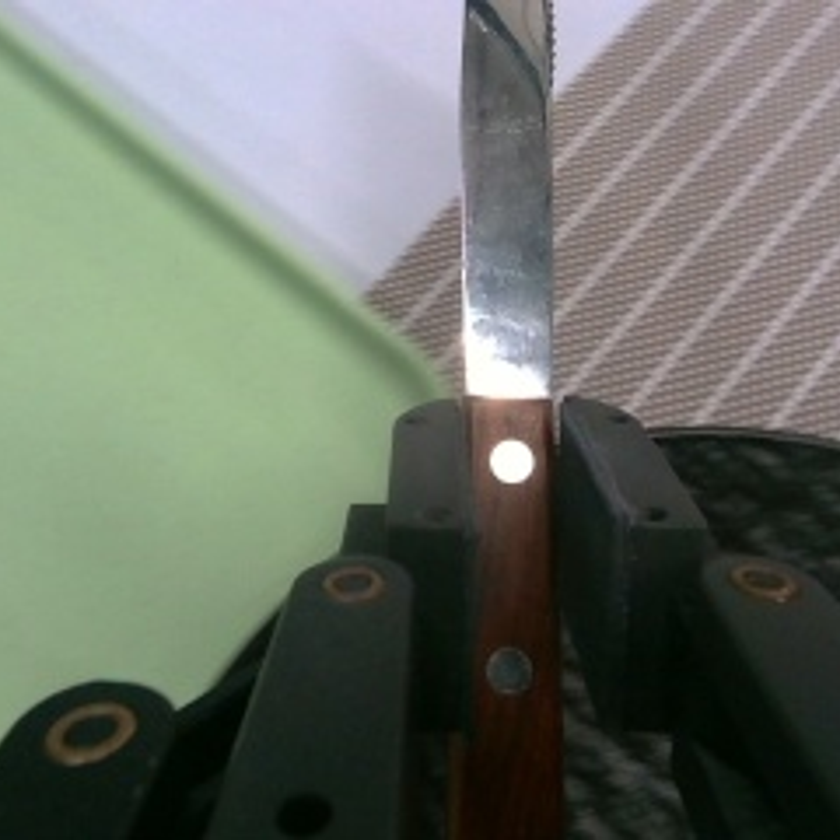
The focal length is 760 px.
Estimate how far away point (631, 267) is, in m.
0.174
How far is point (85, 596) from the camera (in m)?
0.160
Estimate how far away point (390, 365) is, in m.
0.166
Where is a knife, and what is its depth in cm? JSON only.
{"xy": [505, 754], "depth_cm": 8.8}
